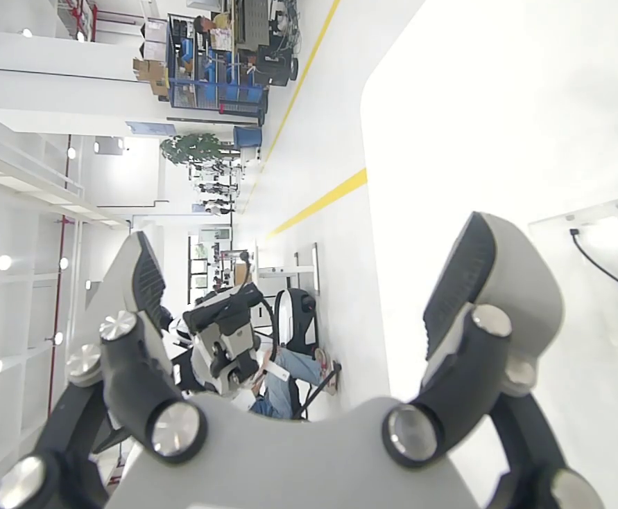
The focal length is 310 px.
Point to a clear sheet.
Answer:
(576, 298)

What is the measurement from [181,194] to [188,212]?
41.3 cm

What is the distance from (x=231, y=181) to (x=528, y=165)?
6.322 meters

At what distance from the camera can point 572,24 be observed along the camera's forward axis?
0.220 m

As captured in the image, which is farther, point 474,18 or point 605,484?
point 474,18

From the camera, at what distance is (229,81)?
14.627ft

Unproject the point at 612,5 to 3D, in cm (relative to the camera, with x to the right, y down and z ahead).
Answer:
(20.7, -17.1, 19.7)

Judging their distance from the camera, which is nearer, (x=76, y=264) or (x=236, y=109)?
(x=236, y=109)

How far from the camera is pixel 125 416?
0.066 m

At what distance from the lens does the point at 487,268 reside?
0.077m

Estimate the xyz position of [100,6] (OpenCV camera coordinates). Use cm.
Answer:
(-397.3, -471.9, 510.4)

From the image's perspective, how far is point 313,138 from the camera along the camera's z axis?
286.1 cm

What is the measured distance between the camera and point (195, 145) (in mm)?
5334

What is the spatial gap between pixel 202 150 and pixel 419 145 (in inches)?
226.48

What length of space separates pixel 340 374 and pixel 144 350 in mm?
2654

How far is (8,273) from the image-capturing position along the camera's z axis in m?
4.735

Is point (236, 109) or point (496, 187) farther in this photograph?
point (236, 109)

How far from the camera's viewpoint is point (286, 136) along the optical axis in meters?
3.843
